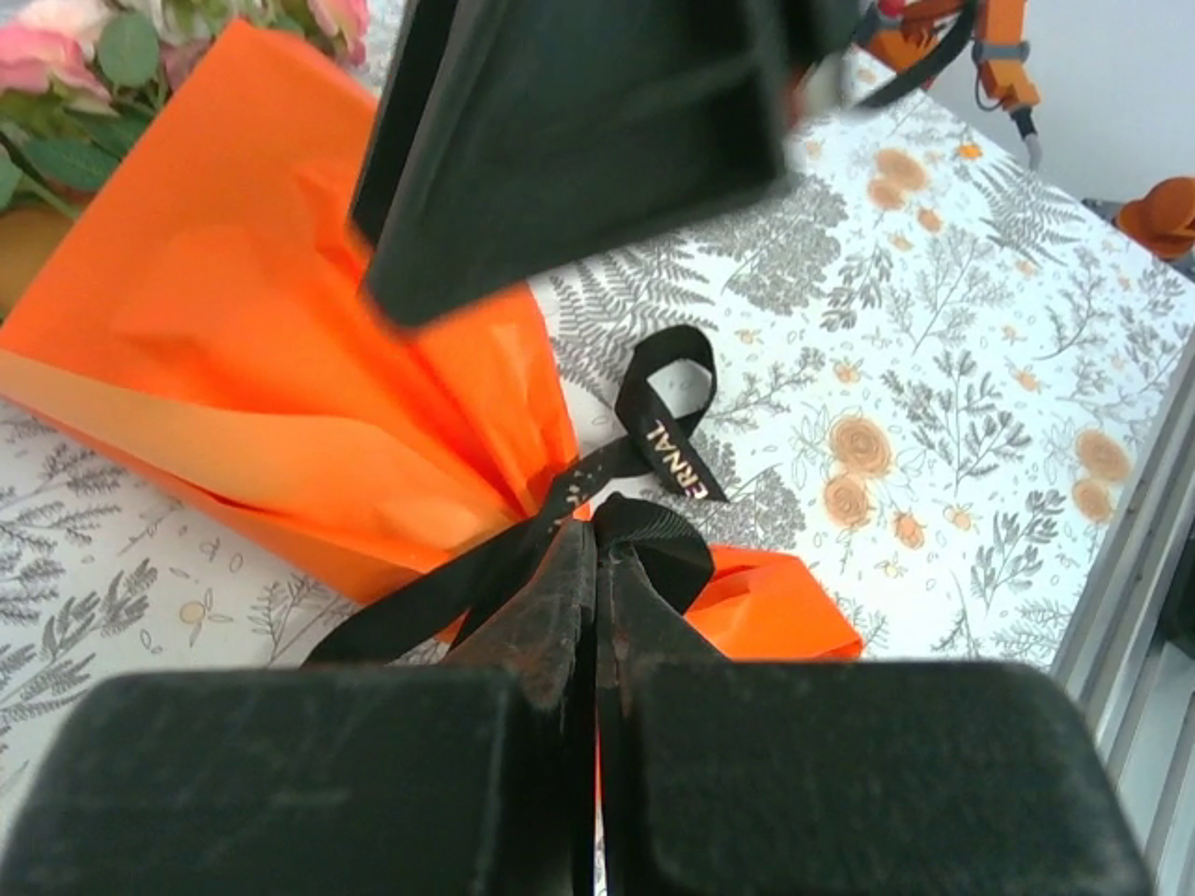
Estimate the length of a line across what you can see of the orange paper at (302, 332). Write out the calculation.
Real size ≈ 22.6 cm
Edges: (109, 184), (534, 511)
Size in the image = sqrt((534 - 109)^2 + (511 - 184)^2) = 536 px
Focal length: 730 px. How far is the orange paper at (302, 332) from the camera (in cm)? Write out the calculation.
Depth = focal length * real size / size in the image = 730 * 22.6 / 536 = 30.8 cm
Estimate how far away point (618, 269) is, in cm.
45.3
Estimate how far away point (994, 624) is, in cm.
39.1
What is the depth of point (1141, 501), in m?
0.463
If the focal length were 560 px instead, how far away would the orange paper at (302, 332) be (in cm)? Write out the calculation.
Depth = focal length * real size / size in the image = 560 * 22.6 / 536 = 23.6 cm
